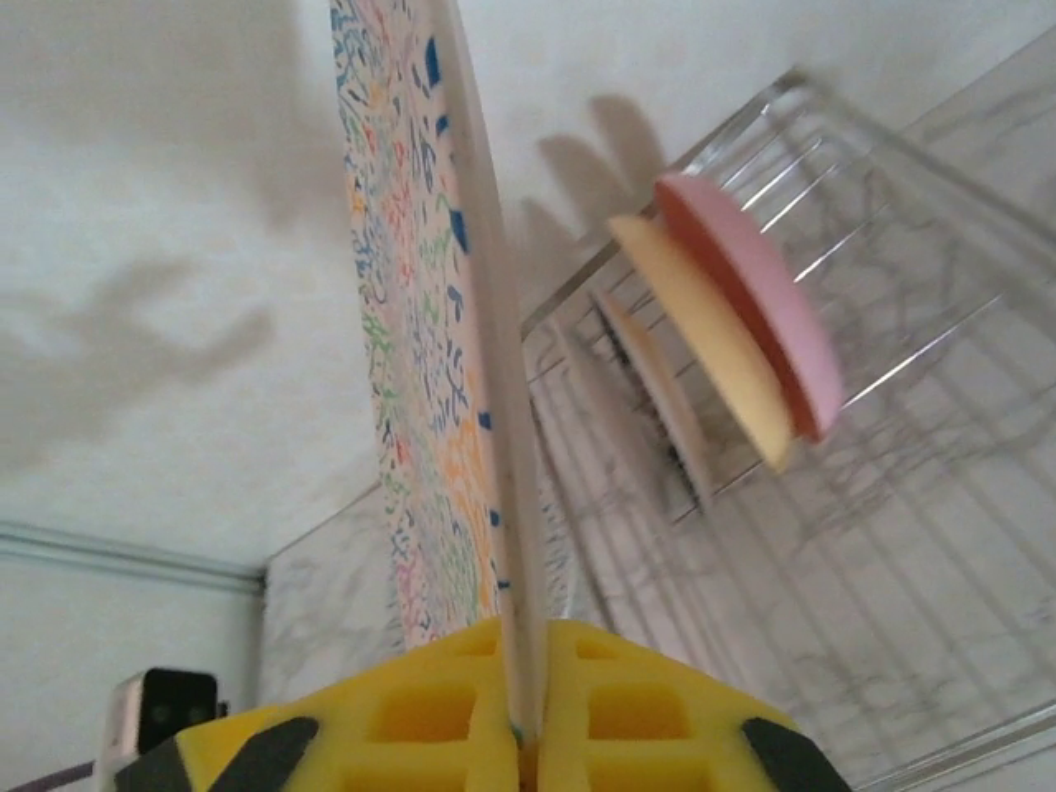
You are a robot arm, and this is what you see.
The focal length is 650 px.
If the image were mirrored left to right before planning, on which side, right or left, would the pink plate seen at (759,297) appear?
left

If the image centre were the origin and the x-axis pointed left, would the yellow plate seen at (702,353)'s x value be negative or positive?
negative

